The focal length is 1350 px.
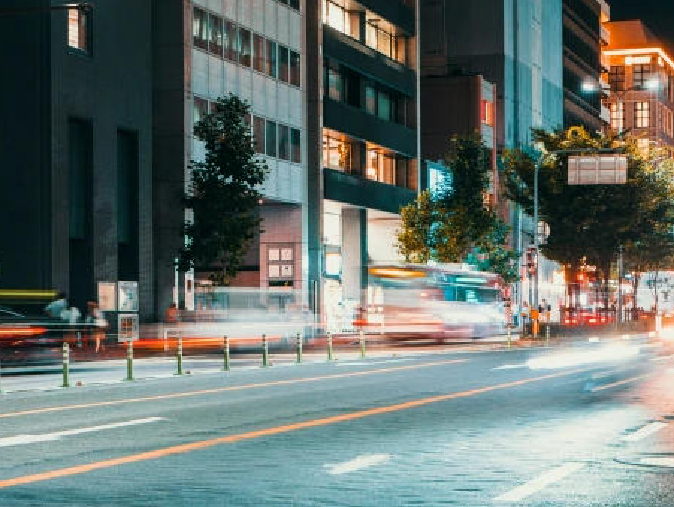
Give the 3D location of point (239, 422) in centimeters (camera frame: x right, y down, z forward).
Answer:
(-122, 212, 1685)

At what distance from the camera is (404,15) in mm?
80386

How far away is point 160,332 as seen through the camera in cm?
4437

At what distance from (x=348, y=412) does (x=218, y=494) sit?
8.16 m

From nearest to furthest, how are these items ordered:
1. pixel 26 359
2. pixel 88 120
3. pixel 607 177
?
pixel 26 359
pixel 88 120
pixel 607 177

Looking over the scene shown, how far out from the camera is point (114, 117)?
51790 mm

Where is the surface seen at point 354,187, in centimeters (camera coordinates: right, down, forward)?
(93, -345, 7143)

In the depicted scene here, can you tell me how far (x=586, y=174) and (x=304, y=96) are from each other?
48.5 feet

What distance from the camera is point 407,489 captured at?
35.6 ft

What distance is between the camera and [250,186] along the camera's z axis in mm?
54068

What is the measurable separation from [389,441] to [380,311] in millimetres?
44460

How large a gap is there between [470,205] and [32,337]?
3837cm

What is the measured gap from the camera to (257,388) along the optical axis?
2416 centimetres

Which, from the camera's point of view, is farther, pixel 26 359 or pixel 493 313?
pixel 493 313

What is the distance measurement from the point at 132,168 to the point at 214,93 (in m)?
6.46

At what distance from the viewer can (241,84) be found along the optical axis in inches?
2382

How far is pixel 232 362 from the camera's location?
37.7 meters

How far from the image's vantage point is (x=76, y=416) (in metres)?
17.7

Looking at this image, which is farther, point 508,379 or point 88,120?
point 88,120

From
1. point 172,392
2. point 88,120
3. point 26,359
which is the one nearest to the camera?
point 172,392

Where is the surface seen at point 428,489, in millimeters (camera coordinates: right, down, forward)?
(734, 1899, 10853)

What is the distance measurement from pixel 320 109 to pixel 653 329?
73.4 ft
